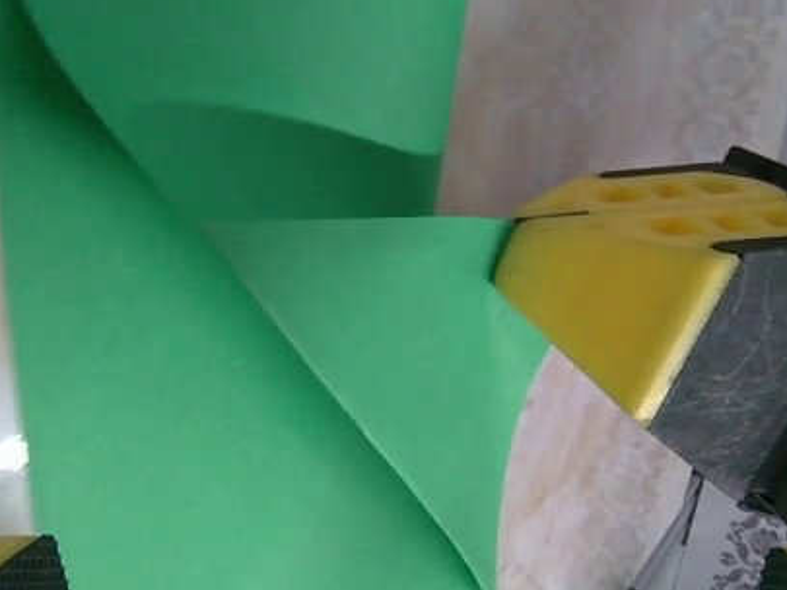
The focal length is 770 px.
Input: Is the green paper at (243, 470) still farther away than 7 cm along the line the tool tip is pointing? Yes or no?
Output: No.
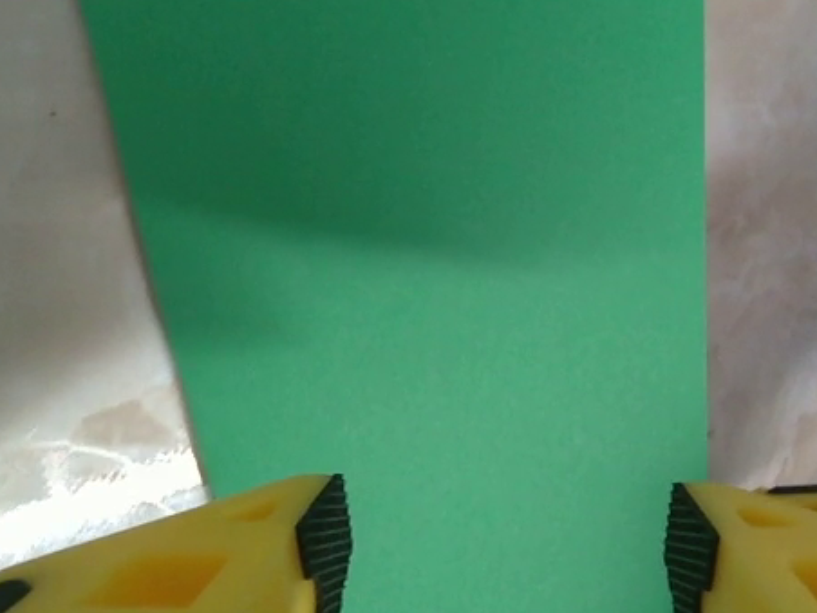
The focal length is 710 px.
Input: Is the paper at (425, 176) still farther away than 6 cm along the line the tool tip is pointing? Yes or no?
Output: No.
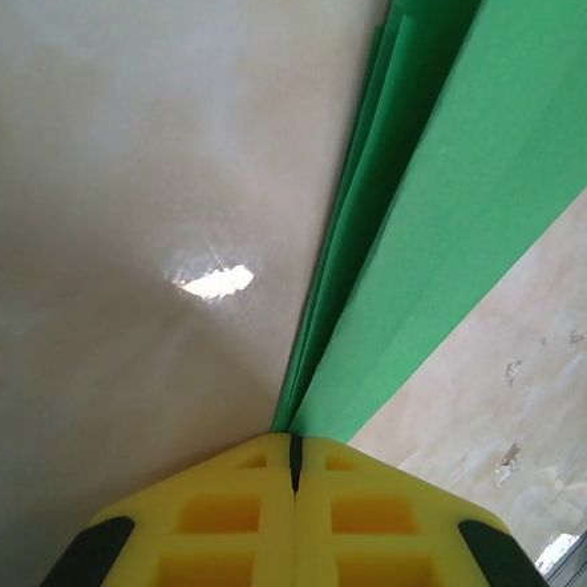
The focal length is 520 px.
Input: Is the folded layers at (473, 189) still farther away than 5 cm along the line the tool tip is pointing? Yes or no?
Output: No.
